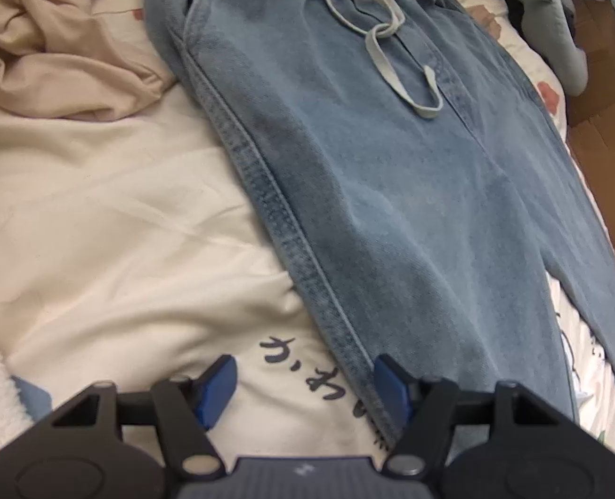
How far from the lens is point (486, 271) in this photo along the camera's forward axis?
0.228 metres

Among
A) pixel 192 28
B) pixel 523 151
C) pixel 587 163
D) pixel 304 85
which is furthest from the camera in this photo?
pixel 587 163

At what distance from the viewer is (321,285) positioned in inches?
6.24

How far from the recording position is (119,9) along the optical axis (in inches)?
7.03

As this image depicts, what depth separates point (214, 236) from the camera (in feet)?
0.508

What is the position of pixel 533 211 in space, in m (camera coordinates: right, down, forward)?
(0.243, -0.045, 0.319)

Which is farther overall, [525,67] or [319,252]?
[525,67]

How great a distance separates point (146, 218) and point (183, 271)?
2.9cm

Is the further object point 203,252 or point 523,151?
point 523,151

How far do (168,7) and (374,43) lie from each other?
168mm

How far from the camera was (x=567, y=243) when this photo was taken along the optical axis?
34.0 centimetres

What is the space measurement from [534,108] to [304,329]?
0.472 meters

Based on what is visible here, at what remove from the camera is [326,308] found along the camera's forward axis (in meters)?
0.158

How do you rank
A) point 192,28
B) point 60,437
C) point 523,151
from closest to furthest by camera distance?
point 60,437 < point 192,28 < point 523,151

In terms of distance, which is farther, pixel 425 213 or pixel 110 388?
pixel 425 213

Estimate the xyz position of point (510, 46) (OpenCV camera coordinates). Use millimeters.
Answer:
(306, -316, 399)

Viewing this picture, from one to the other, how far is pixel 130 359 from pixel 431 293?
13.6 cm

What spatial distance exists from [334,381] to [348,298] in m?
0.044

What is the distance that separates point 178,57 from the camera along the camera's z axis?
166mm

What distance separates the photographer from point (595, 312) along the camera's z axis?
319 millimetres

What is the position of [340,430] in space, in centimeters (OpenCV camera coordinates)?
(1.7, 9.0, 15.7)

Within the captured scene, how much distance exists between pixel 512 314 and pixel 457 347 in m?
0.097

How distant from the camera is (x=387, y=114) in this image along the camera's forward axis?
24.1cm
